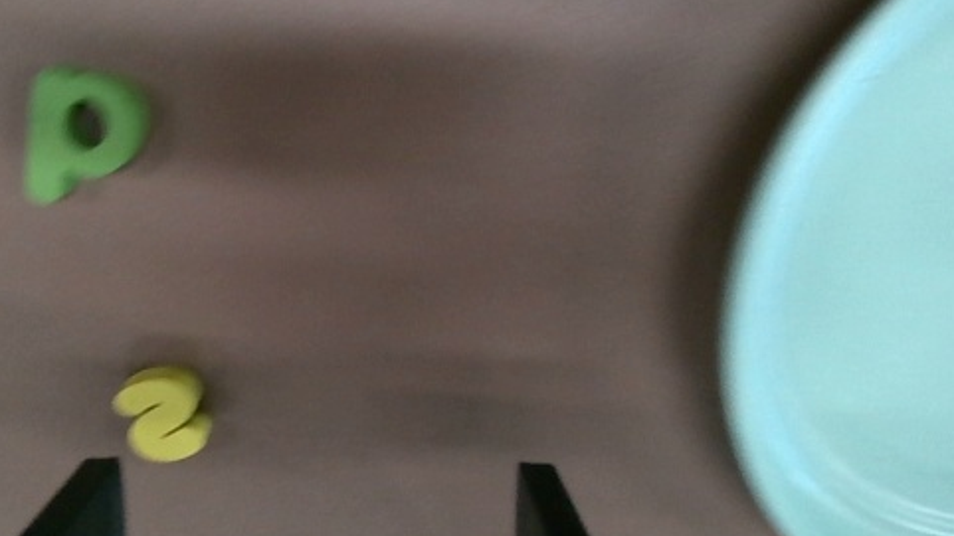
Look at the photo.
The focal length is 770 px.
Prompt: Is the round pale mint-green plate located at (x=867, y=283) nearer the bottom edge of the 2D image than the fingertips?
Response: no

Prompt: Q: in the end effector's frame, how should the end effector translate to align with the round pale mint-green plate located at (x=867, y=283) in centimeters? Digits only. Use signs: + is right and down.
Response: (13, -4)

